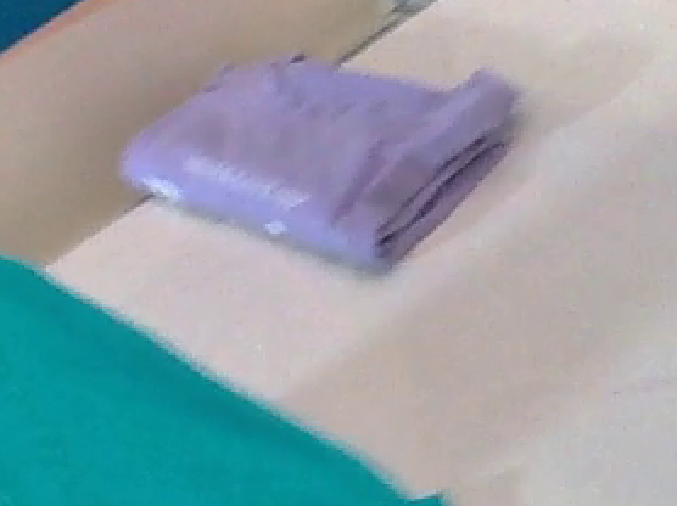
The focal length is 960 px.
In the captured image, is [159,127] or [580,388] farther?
[159,127]

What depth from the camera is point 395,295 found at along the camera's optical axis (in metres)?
0.571

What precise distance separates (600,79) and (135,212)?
0.338m

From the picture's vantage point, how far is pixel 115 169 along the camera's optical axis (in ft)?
2.591

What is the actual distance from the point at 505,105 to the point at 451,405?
230mm

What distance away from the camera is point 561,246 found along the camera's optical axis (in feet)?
1.864

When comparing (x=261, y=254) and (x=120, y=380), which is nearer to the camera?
(x=120, y=380)

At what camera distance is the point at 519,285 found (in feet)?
1.812

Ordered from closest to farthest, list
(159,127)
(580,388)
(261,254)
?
1. (580,388)
2. (261,254)
3. (159,127)

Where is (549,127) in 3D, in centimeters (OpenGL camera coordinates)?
(13.3, 7.9, -65.7)

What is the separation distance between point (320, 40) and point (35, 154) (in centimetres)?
29.0

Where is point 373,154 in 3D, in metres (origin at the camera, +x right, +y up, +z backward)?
(0.020, 0.060, -0.614)

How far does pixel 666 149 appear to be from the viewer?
610 millimetres

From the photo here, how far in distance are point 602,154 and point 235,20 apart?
13.65 inches

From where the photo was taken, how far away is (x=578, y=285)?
541 millimetres

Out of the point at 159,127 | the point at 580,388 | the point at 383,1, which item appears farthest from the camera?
the point at 383,1

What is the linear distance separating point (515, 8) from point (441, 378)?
0.384 metres

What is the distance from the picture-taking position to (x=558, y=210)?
23.35 inches

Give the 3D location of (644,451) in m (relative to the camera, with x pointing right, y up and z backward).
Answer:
(0.136, -0.090, -0.449)

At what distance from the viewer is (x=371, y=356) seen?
539mm

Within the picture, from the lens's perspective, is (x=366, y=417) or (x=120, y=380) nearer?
(x=120, y=380)

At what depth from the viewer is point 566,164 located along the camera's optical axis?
62.4 cm

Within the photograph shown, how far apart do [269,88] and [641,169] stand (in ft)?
0.883
